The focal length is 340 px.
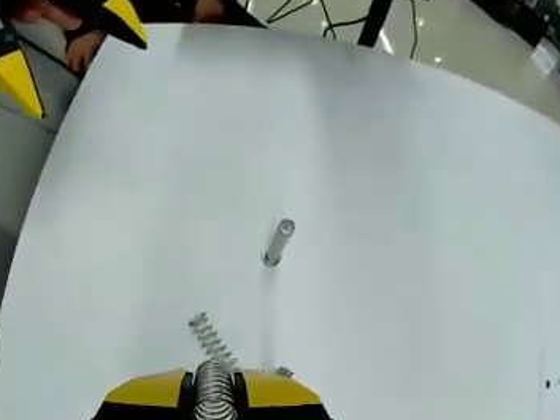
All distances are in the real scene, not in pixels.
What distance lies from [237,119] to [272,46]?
15.8 cm

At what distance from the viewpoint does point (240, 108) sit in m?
0.351

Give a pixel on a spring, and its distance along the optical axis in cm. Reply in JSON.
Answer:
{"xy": [210, 395], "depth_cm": 9.9}

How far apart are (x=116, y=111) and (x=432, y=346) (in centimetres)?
39.2

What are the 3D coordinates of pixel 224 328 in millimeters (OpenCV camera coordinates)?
(-39, 89, 239)

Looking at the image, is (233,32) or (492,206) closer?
(492,206)

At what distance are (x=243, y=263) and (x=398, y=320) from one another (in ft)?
0.478

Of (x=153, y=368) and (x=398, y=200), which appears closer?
(x=153, y=368)

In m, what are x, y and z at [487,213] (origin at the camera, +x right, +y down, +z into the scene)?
(0.261, 0.000, 0.361)

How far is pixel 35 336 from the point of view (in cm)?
19.8

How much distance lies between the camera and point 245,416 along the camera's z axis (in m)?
0.078

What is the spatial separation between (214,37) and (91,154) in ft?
0.805

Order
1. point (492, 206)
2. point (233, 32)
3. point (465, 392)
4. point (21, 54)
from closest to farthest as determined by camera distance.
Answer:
1. point (21, 54)
2. point (465, 392)
3. point (492, 206)
4. point (233, 32)

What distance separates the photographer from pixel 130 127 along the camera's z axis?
312mm

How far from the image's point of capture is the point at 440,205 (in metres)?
0.346

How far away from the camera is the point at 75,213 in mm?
256

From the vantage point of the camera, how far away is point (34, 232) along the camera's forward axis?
9.39 inches

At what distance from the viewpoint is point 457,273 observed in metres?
0.309
